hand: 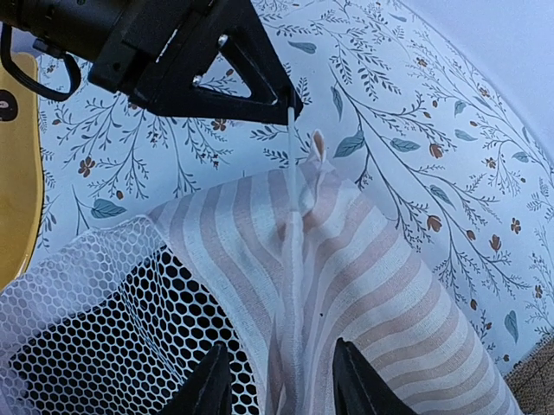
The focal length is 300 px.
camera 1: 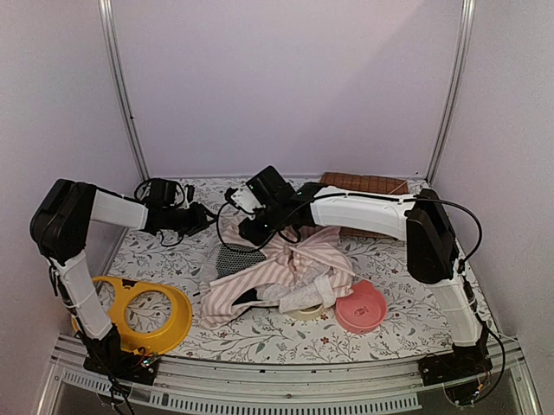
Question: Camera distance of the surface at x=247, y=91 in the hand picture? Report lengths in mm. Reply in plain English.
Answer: It's 257 mm away.

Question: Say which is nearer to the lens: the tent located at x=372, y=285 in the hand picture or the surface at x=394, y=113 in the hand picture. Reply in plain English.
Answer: That would be the tent located at x=372, y=285 in the hand picture.

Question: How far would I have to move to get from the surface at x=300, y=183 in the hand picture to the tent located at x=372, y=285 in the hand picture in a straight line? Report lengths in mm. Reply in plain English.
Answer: 56 mm or so.

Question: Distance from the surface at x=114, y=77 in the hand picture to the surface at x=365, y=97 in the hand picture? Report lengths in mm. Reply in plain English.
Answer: About 235 mm.

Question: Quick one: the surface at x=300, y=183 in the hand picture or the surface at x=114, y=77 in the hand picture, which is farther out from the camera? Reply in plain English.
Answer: The surface at x=300, y=183 in the hand picture, it's more distant.

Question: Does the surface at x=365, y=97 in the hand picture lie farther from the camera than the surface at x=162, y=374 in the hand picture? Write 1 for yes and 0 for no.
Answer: 1

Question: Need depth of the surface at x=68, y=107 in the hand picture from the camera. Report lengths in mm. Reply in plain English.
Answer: The surface at x=68, y=107 in the hand picture sits about 244 mm away.

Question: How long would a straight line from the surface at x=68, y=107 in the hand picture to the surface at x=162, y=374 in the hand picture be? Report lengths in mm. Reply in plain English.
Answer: roughly 272 mm

